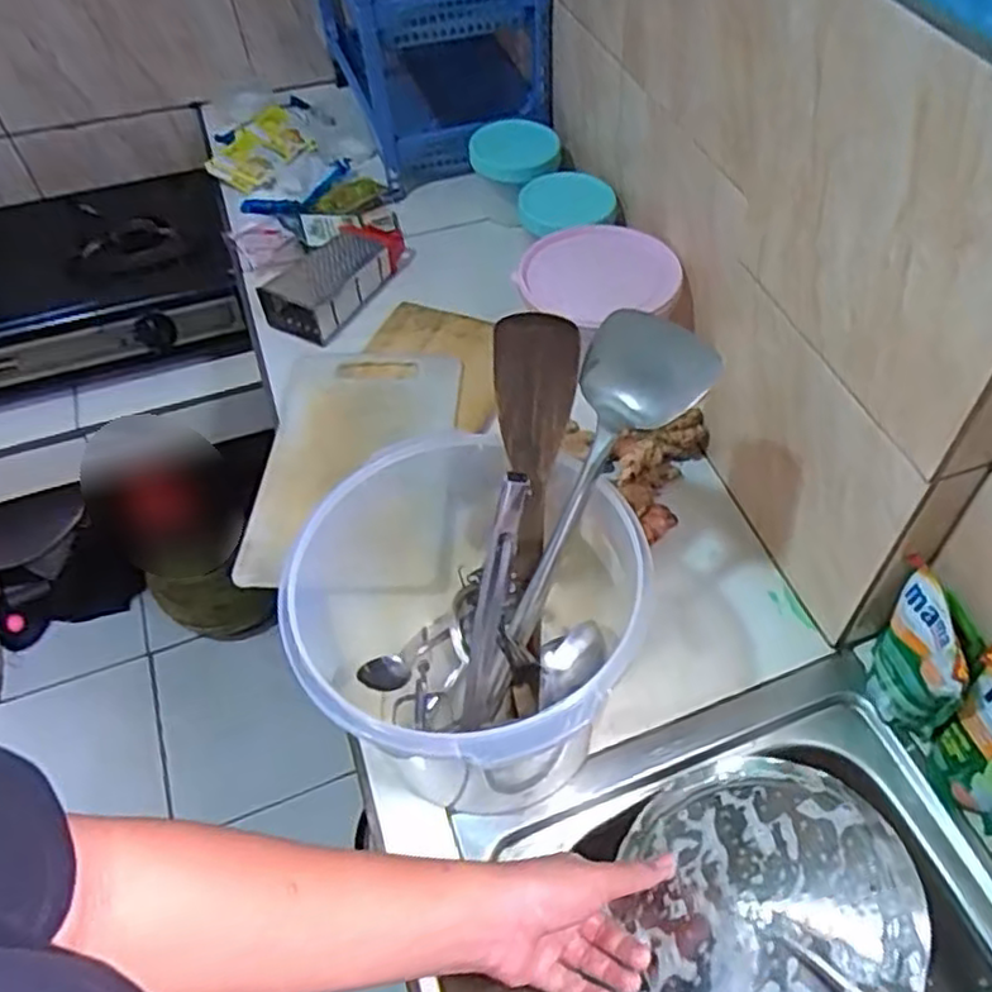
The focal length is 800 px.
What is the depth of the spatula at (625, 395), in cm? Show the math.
Endpoints: (714, 350), (507, 641)
Real size ≈ 27.4 cm
Apparent size = √((714 − 507)² + (641 − 350)²) = 357 px
Distance = focal length × real size / apparent size = 800 × 27.4 / 357 = 61.4 cm
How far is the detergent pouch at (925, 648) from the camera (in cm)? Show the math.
Endpoints: (952, 593), (894, 726)
Real size ≈ 12.4 cm
Apparent size = √((952 − 894)² + (726 − 593)²) = 145 px
Distance = focal length × real size / apparent size = 800 × 12.4 / 145 = 68.4 cm
